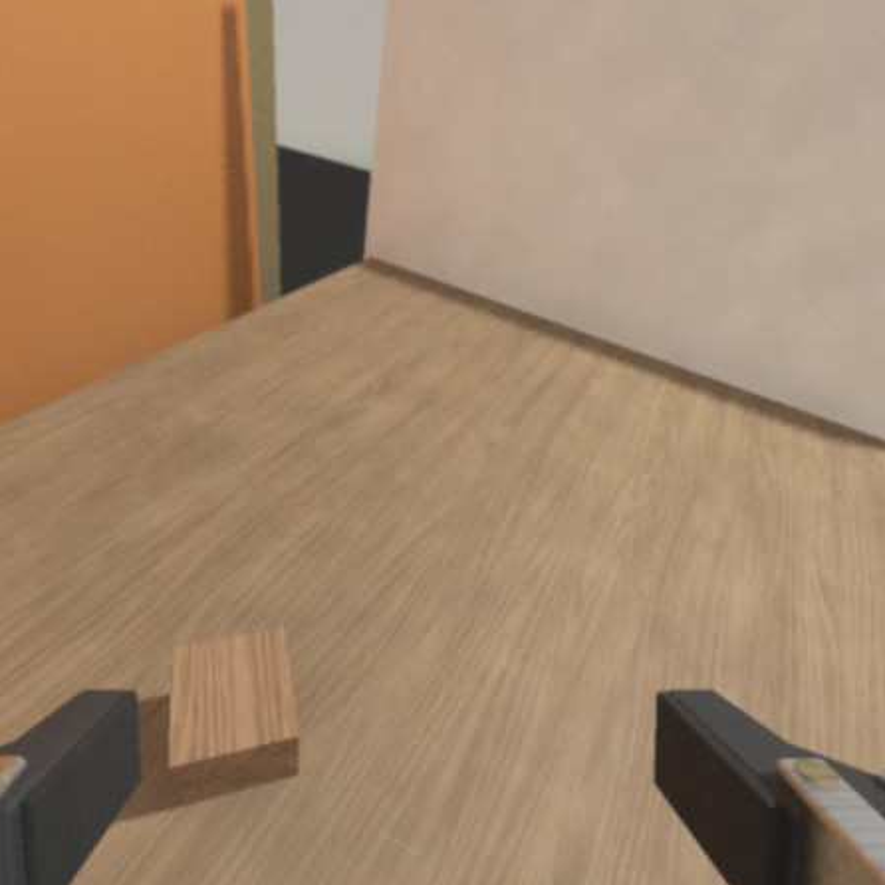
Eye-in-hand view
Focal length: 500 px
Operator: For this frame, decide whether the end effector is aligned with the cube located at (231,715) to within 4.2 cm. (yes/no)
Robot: no
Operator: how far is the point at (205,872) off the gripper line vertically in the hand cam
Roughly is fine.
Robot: down: 11 cm
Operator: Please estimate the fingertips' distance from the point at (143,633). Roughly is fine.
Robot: approx. 21 cm
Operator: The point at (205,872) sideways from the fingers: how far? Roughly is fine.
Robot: left: 7 cm
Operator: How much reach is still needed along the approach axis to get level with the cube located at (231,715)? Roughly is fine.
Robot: approx. 9 cm
